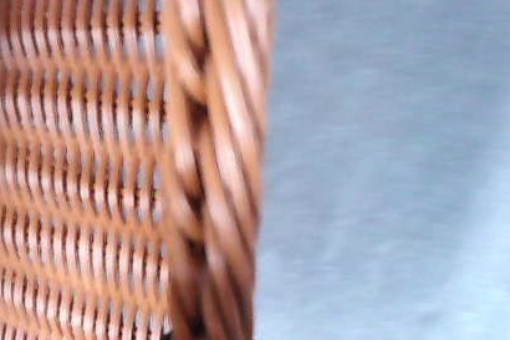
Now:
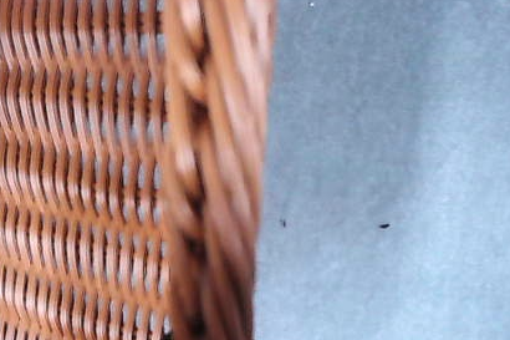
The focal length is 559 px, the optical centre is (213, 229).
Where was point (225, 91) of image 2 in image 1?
moved
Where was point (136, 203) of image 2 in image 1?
moved
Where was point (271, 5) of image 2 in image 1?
moved
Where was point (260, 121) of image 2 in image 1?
moved
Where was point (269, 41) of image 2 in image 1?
moved
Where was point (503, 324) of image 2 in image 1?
out of view
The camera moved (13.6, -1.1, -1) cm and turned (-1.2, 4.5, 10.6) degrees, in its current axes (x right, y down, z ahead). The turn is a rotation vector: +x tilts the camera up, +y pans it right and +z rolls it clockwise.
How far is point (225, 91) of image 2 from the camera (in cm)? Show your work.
Same point in image 1: it moved, so can't triangulate
Depth by eye ≈ 8.5 cm
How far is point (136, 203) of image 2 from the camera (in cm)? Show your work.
Same point in image 1: it moved, so can't triangulate
Depth by eye ≈ 16.9 cm
